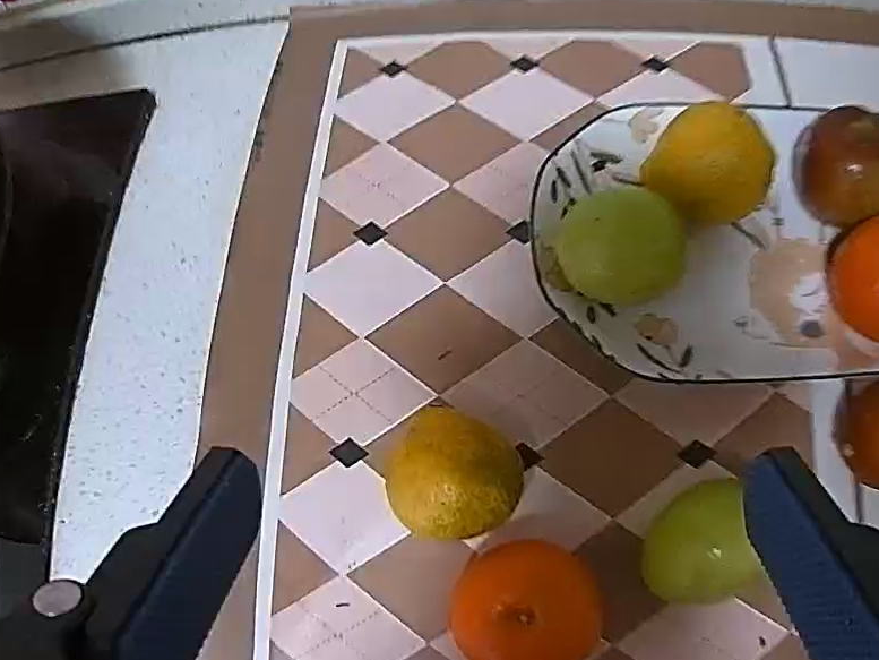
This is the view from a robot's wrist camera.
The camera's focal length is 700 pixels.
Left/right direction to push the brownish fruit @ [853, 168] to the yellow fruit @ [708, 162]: left.
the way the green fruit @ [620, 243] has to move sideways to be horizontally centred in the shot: left.
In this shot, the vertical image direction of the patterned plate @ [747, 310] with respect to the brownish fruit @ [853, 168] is down.
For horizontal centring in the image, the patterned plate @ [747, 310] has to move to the left.
